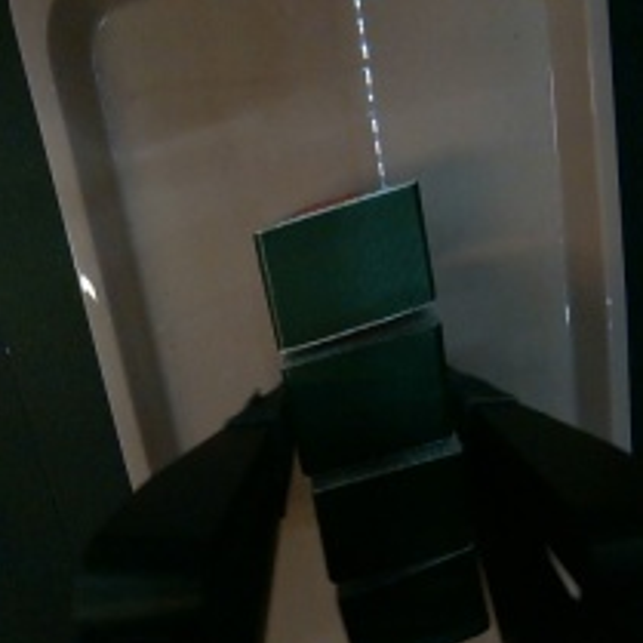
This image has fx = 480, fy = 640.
Q: Guess how far point [201, 493] is from the lens.
a. 86 mm
b. 45 mm
A: a
Q: The sushi roll at pixel [349, 272] to the tray at pixel [176, 133], how far?
a. 102 mm
b. 47 mm
c. 69 mm
d. 32 mm
A: c
Q: Less than 300 mm from the camera: is that where point [623, 309] is?
a. No
b. Yes
A: b
Q: Quick one: depth of the sushi roll at pixel [349, 272]?
a. 19 mm
b. 61 mm
c. 109 mm
d. 34 mm
A: c
Q: Distance between point [450, 592] and point [201, 493] please
a. 278 mm
b. 66 mm
c. 106 mm
d. 172 mm
A: b
